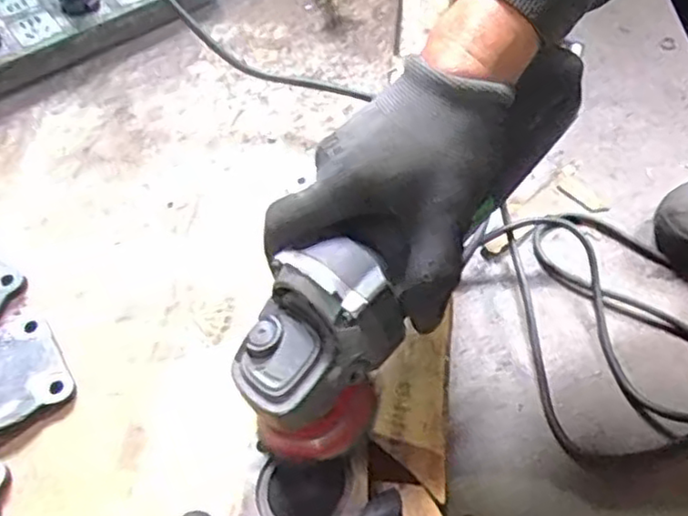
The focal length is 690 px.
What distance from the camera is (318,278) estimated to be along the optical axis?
0.342m

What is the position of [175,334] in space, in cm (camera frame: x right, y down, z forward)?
(-10.5, 4.7, 47.2)

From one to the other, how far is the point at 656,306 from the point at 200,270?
14.24 inches

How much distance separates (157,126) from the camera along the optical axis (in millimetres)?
565

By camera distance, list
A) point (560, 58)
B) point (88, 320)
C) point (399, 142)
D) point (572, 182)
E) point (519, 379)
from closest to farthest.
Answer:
1. point (399, 142)
2. point (560, 58)
3. point (88, 320)
4. point (519, 379)
5. point (572, 182)

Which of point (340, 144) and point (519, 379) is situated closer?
point (340, 144)

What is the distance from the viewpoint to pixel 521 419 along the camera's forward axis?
52.0 cm

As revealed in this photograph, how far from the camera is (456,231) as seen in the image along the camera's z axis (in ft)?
1.123

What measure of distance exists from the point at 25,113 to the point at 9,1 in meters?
0.101

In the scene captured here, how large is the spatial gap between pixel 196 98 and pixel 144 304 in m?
0.185

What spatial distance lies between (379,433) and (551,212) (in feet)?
0.947

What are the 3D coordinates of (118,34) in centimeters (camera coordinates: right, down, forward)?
(-18.5, -19.1, 60.1)

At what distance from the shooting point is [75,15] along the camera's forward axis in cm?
59.7

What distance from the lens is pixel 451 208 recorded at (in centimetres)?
34.0

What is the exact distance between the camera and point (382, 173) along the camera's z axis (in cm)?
33.9

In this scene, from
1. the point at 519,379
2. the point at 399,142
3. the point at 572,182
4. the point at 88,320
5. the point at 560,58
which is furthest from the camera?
the point at 572,182

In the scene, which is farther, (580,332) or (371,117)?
(580,332)

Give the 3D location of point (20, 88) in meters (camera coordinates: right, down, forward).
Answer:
(-0.255, -0.139, 0.589)

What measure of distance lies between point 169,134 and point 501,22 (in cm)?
31.3

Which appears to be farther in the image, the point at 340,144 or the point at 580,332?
the point at 580,332

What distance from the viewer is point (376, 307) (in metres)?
0.342

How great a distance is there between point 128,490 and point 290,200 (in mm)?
194

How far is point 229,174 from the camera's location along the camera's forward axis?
20.88 inches
